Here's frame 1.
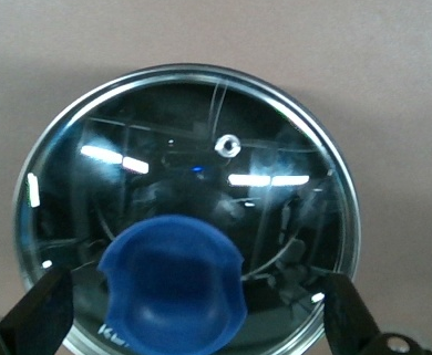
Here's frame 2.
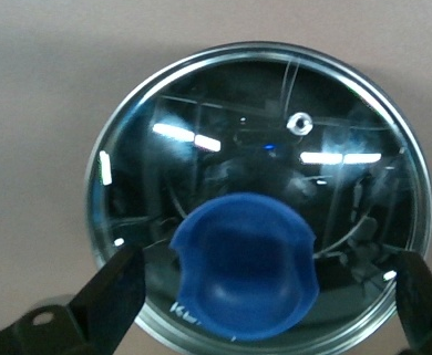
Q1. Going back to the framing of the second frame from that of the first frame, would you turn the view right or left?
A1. left

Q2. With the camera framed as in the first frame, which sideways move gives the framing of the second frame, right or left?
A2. left

